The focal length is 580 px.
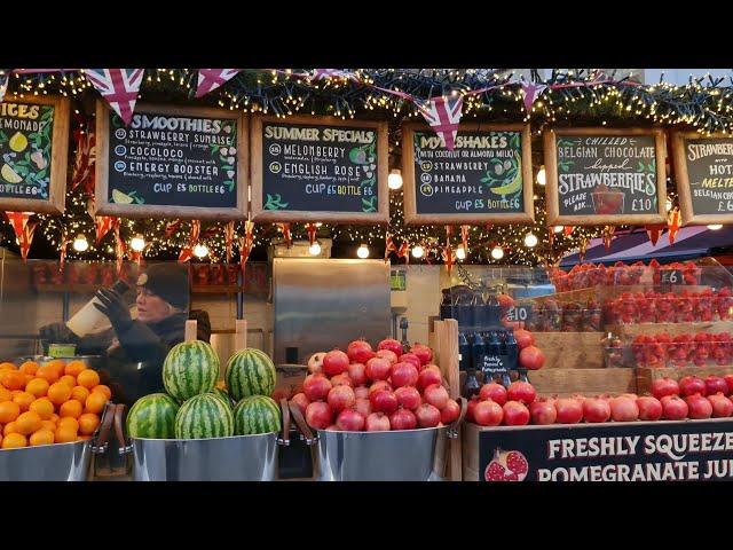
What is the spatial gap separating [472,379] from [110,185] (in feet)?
7.61

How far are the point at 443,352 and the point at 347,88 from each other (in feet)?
5.28

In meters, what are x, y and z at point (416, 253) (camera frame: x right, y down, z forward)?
(0.86, -0.36, 10.00)

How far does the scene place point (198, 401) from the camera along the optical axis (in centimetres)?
265

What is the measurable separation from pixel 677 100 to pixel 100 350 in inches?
249

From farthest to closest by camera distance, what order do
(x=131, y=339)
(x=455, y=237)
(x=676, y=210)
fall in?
(x=455, y=237) > (x=131, y=339) > (x=676, y=210)

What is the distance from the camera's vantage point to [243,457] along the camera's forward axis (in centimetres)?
258

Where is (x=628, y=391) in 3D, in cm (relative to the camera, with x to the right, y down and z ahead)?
(171, 76, 379)

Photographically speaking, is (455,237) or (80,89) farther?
(455,237)

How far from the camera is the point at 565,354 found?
397 centimetres

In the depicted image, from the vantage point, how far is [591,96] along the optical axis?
3377mm

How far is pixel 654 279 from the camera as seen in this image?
4.34 m

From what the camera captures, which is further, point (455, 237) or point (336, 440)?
point (455, 237)

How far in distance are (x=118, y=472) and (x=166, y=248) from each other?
581cm

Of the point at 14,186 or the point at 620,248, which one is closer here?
the point at 14,186

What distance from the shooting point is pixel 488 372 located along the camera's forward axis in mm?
3492

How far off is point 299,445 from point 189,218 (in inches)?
55.2

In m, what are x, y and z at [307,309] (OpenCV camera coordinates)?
(-0.86, 0.51, 8.48)

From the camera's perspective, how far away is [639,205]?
3.77m

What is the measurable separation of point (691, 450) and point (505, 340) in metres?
1.17

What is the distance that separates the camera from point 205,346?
299 cm

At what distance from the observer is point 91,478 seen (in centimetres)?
288

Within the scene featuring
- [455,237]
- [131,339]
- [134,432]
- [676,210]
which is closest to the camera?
[134,432]
